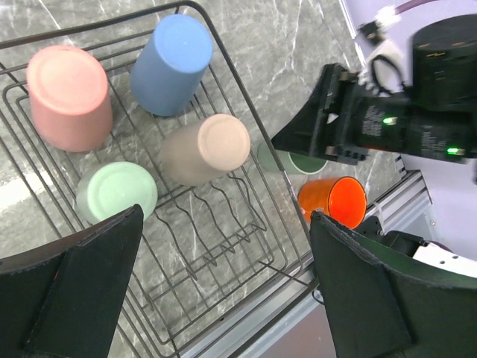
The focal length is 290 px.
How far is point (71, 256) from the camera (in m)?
0.09
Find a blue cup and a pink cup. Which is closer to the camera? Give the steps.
Blue cup: pixel (174, 59), depth ≈ 28.6 cm
Pink cup: pixel (70, 102), depth ≈ 24.4 cm
Compare the depths: 24.4 < 28.6
Closer to the camera: pink cup
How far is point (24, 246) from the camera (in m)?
0.35
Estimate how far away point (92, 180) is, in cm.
25.0
